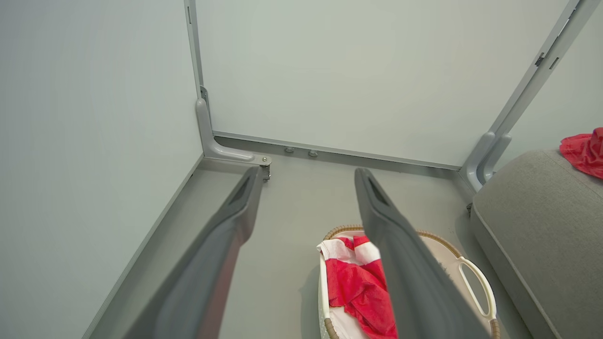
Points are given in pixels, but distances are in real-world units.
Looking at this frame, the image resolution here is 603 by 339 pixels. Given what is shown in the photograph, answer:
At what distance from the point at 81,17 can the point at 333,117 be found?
620 mm

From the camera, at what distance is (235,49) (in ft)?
2.102

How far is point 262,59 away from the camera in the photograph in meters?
0.655

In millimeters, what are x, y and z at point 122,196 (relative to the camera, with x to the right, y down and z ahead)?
(-302, 60, 379)

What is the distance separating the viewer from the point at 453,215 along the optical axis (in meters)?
0.746

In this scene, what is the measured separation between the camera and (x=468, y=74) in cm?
65.5

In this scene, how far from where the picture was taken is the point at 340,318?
0.402 meters

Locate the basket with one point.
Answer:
(440,251)

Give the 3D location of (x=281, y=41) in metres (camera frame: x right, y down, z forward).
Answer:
(-0.053, -0.327, 0.624)

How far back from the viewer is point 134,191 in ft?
1.345

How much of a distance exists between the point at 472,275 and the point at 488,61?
58.7 centimetres

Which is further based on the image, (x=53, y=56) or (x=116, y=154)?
(x=116, y=154)

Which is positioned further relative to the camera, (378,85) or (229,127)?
(229,127)

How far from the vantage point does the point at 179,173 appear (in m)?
0.571

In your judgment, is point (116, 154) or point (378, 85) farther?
point (378, 85)

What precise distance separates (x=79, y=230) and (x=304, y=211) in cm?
49.6

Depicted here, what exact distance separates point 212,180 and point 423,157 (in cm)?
73.9

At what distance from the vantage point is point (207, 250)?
0.226 ft
